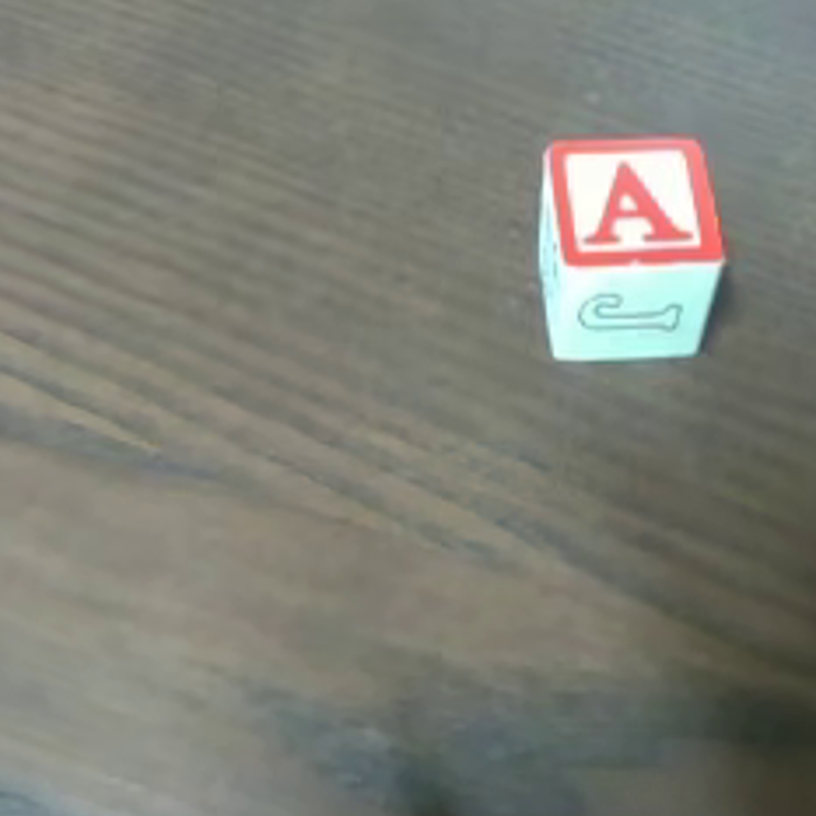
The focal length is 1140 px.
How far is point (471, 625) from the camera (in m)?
0.202
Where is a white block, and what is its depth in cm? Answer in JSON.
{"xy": [628, 201], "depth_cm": 20.7}
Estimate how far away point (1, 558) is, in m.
0.201
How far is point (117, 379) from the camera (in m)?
0.217
